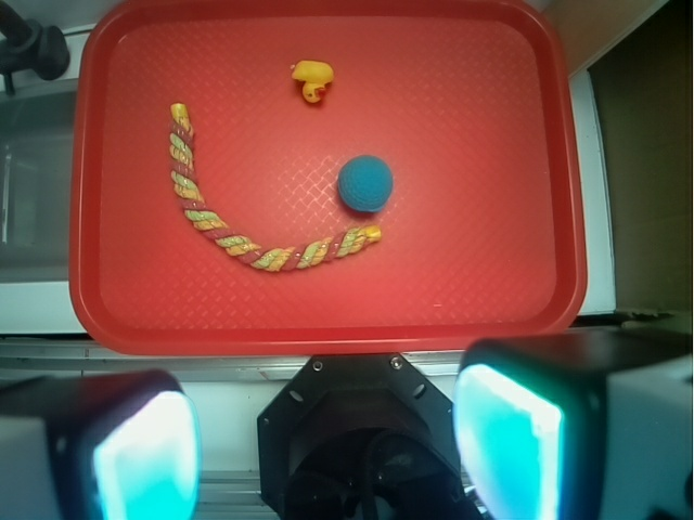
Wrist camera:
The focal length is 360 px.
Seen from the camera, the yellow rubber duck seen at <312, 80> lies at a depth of 27.0 centimetres.
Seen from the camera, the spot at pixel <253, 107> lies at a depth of 28.8 centimetres.
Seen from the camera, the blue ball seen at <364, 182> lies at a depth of 25.5 centimetres.
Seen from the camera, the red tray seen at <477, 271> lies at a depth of 28.3 centimetres.
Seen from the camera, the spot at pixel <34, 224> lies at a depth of 28.4 centimetres.
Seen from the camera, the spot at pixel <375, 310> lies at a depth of 28.0 centimetres.
